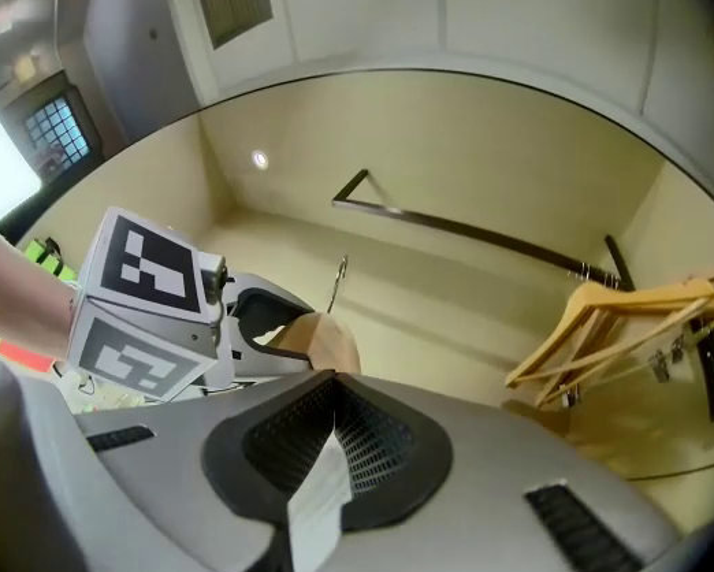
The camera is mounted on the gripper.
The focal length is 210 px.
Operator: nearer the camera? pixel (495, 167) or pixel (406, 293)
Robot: Pixel (495, 167), I think.
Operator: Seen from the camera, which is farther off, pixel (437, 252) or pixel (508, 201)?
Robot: That's pixel (437, 252).
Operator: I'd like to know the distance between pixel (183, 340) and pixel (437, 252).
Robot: Straight line: 775 mm.
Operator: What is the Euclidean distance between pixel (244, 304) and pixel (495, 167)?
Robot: Around 621 mm, point to point.
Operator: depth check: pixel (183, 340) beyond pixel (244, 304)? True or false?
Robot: False
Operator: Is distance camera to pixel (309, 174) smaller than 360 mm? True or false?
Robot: False
